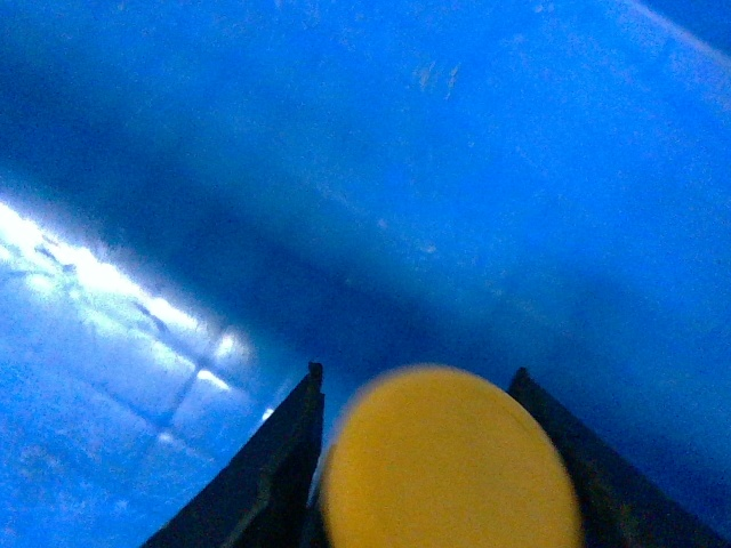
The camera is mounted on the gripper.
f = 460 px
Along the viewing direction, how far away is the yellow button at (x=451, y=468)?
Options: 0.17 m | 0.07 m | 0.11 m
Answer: 0.07 m
